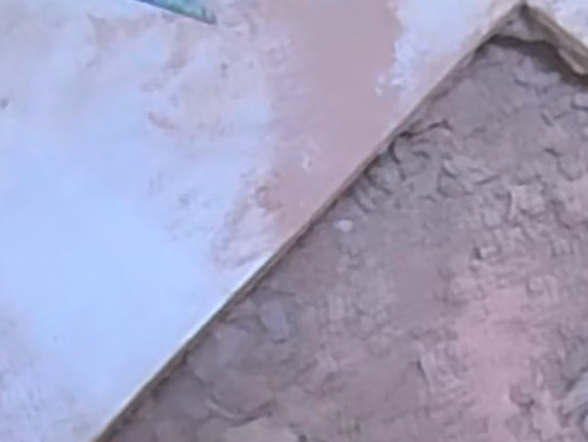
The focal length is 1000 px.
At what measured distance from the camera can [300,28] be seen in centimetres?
53.9

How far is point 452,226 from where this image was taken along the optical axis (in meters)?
0.559

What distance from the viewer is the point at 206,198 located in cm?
51.3

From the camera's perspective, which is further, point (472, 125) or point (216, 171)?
point (472, 125)

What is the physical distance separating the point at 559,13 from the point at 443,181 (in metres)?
0.108

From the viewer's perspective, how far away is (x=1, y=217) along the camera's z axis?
19.99 inches

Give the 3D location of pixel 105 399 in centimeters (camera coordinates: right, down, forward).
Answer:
(-9.2, 8.7, 48.8)

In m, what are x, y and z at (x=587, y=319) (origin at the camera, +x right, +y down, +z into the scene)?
(0.156, 0.052, 0.536)

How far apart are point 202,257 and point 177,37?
0.398 ft

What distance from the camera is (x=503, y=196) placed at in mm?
557

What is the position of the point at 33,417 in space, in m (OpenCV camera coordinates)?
(-0.127, 0.096, 0.485)

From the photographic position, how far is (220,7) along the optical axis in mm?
539

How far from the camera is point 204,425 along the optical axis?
53.0 cm

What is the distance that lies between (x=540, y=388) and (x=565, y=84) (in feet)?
0.569

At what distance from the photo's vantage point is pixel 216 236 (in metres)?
0.507

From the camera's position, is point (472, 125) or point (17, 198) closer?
point (17, 198)

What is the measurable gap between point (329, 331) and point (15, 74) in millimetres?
217

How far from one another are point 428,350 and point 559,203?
0.106 metres

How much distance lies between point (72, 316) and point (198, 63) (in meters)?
0.148

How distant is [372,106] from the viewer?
0.529m
